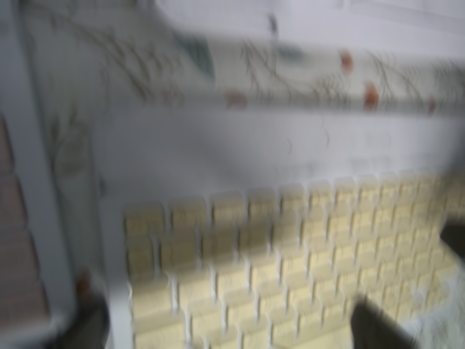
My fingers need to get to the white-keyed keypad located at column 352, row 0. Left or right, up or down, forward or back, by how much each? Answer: 0.046 meters right, 0.101 meters up, 0.046 meters forward
